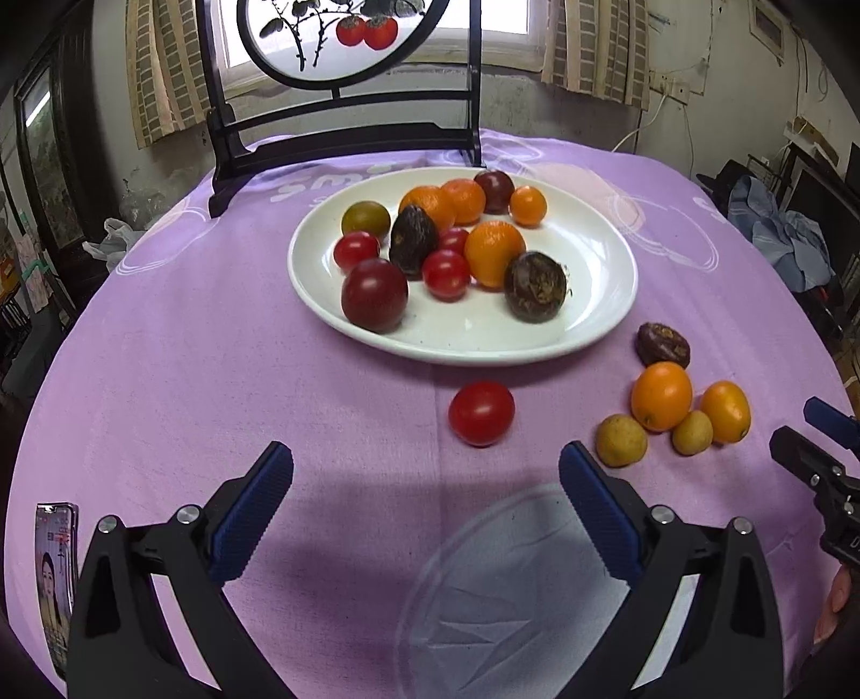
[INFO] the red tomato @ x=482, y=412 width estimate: 2.9 cm
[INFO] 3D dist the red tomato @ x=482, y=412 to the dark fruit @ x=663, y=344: 13.3 cm
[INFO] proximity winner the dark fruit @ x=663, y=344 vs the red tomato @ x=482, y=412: the red tomato
